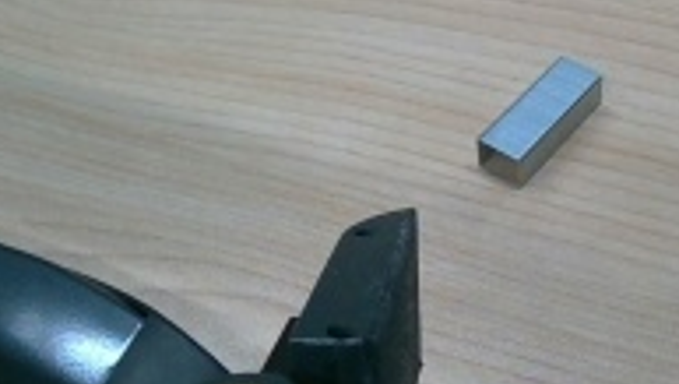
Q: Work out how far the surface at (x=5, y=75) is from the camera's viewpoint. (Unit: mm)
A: 247 millimetres.
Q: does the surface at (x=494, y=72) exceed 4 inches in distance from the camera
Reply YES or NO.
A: YES.
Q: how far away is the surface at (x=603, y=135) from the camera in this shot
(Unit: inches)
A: 7.2 inches.
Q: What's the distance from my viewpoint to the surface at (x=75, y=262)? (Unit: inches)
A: 7.7 inches.
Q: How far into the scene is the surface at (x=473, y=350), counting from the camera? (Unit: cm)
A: 15.4 centimetres.
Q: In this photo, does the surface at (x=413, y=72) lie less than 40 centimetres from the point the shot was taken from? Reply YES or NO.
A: YES.
